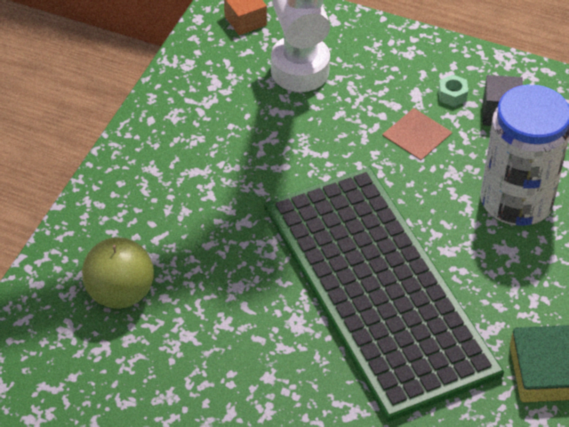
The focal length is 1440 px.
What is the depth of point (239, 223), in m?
1.574
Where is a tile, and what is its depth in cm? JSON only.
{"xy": [417, 133], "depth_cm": 165.8}
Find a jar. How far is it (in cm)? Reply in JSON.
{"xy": [525, 155], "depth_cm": 148.1}
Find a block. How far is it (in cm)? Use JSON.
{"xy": [245, 14], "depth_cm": 174.5}
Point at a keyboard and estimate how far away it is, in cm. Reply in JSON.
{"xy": [382, 294], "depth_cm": 149.2}
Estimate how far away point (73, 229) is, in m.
1.567
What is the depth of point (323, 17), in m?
1.624
